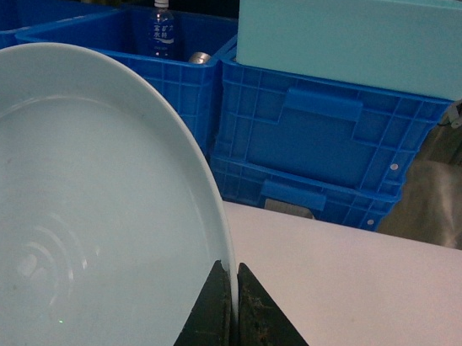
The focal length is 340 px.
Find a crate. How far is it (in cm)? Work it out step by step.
Location: (356, 137)
Opposite edges: (223, 102), (418, 149)
Apparent size = √((418 − 223)² + (149 − 102)²) = 201 px
Real size ≈ 29.3 cm
Depth = focal length × real size / apparent size = 340 × 29.3 / 201 = 49.6 cm
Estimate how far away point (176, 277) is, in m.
0.110
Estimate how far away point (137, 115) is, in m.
0.117
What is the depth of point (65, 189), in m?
0.132
